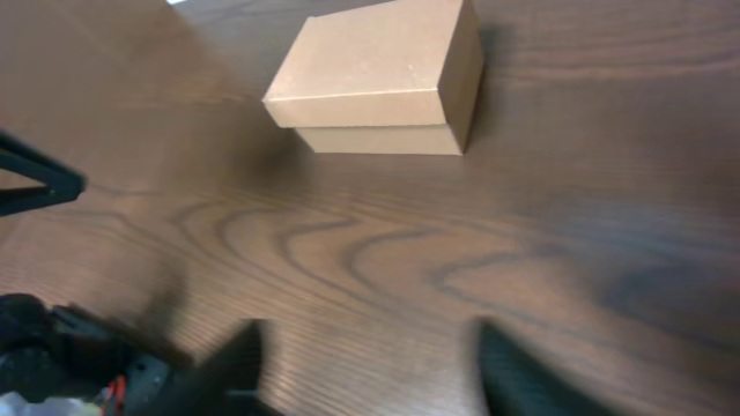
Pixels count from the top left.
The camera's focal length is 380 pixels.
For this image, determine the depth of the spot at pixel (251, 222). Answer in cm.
Its depth is about 48.0 centimetres.
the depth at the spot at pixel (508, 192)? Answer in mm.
Its depth is about 354 millimetres.
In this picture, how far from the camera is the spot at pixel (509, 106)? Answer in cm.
About 39.6 centimetres from the camera.
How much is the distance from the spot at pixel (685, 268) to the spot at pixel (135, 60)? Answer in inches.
It comes to 42.8 inches.
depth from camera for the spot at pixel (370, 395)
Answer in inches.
The depth is 12.7 inches.
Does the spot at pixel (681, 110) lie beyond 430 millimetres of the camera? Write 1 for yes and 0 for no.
0
